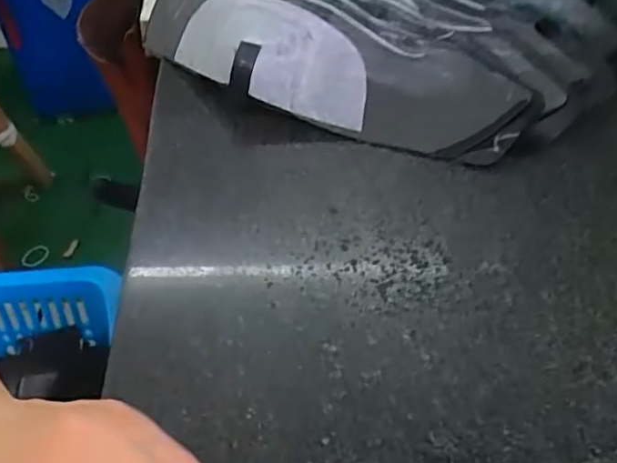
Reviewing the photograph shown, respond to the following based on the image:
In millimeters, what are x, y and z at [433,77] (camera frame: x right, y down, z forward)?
(73, -90, 367)

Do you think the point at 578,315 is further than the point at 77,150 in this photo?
No

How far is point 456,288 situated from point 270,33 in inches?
7.29

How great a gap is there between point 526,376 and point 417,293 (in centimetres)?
5.9

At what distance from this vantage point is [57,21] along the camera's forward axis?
1432 millimetres

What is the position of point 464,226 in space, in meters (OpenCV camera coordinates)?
(0.079, -0.003, 0.320)

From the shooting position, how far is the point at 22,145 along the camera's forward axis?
1.44 meters

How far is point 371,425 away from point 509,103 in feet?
0.66

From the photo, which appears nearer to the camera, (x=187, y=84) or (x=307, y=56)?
(x=307, y=56)

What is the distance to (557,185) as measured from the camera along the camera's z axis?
1.122 feet

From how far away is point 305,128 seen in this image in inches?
15.01

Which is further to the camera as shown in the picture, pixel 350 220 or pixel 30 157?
pixel 30 157

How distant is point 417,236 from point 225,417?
13.1 cm

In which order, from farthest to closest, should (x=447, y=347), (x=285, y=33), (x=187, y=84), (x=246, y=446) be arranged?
(x=187, y=84), (x=285, y=33), (x=447, y=347), (x=246, y=446)

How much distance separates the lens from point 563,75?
0.37m

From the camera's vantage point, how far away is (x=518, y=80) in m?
0.37

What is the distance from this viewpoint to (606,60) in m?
0.38

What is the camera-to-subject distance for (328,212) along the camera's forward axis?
331 mm

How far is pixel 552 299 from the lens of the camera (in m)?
0.29

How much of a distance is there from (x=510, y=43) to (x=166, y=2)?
9.85 inches

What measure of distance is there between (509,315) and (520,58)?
167 millimetres

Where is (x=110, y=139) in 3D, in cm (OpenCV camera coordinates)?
(-47.5, -22.0, 145.1)

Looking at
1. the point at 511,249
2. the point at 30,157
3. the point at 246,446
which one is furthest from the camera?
the point at 30,157
